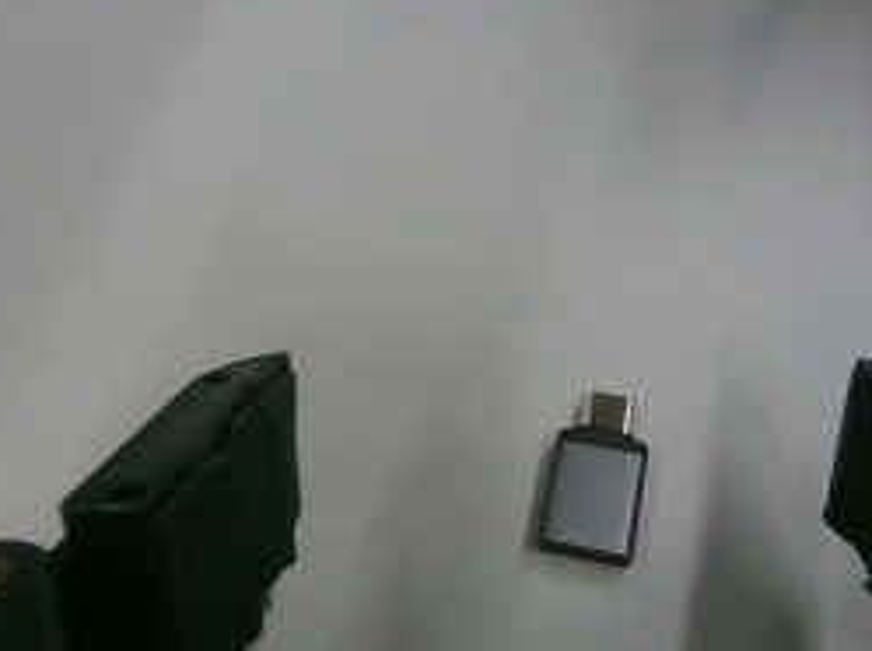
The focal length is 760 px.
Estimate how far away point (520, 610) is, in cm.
11.3
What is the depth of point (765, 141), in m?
0.155
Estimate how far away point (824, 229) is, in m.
0.144
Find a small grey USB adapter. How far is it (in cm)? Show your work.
Pixel: (597, 474)
Opposite edges: (551, 469), (644, 485)
Span in pixels = √((644 − 551)² + (485 − 469)²) = 94 px
Actual span ≈ 1.4 cm
Distance from the camera = focal length × actual span ÷ span in pixels = 760 × 1.4 ÷ 94 = 11.3 cm
